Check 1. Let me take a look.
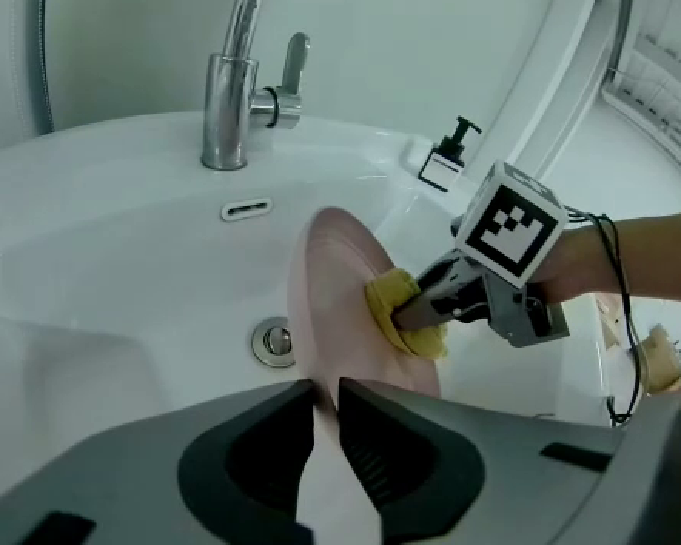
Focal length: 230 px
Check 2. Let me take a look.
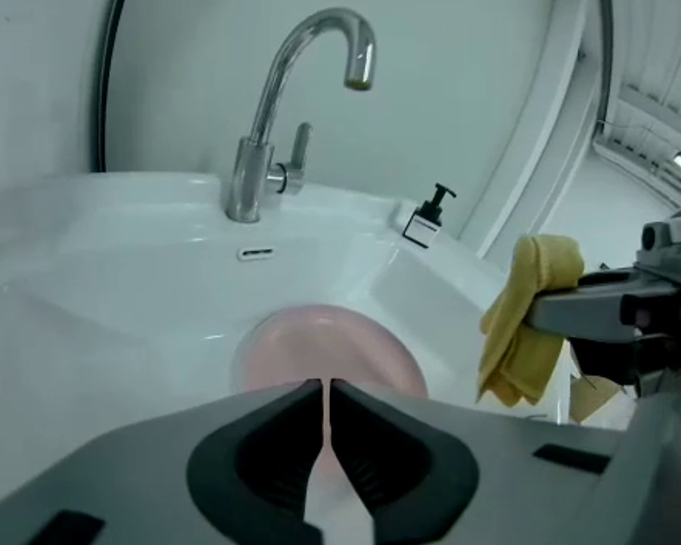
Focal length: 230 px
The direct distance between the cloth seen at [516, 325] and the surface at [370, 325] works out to 10.2 in.
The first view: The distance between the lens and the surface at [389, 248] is 16.5 in.
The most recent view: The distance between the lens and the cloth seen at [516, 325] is 5.7 in.
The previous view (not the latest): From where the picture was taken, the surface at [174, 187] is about 6.6 in away.
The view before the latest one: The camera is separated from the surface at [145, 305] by 7.2 in.
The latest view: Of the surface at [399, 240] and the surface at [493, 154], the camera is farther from the surface at [493, 154].
